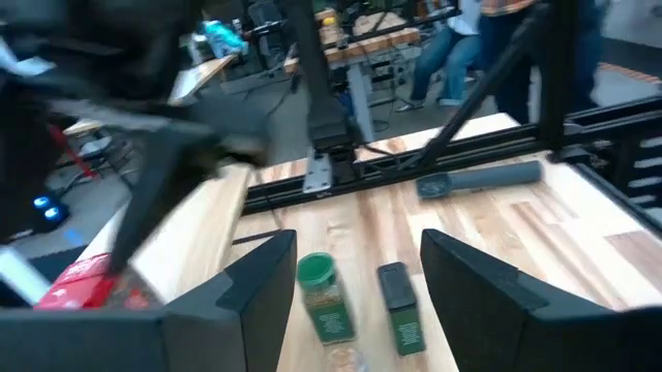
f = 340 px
the green-lidded jar at <318, 277> physical width (cm)	4
the green-lidded jar at <318, 277> z-depth (cm)	34
